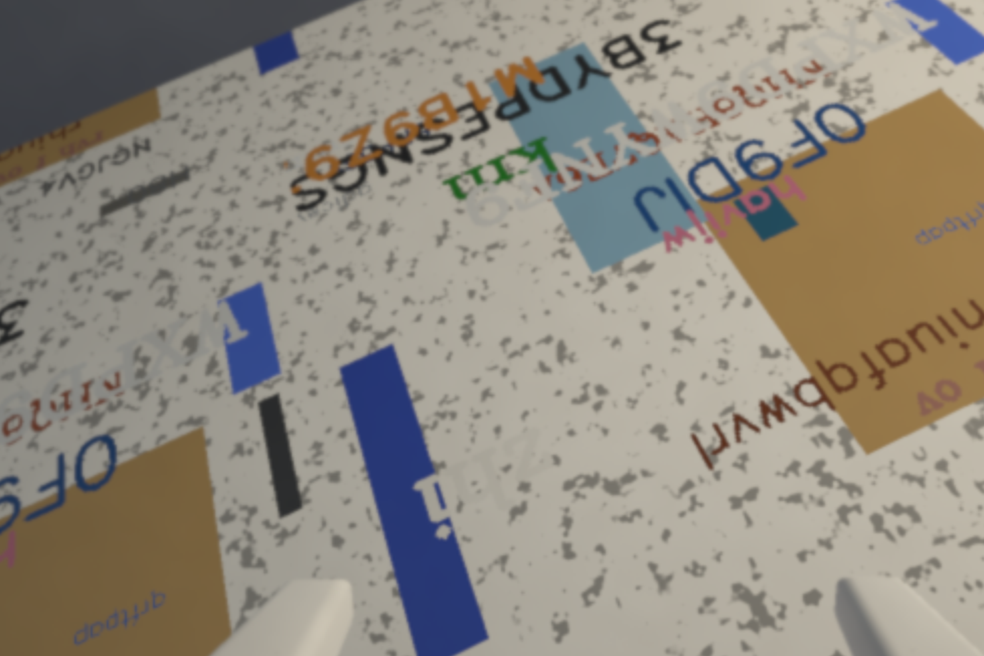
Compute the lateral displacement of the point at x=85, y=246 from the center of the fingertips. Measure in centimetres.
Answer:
18.6cm left
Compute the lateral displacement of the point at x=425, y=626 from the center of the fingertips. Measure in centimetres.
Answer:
4.0cm left
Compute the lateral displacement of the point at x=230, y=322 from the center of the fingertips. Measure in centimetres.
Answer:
11.7cm left
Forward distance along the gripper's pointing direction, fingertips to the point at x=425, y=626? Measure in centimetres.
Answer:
About 8.2cm
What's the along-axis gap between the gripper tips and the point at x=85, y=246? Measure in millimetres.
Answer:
About 207mm
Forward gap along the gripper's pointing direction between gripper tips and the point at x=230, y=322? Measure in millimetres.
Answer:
About 167mm
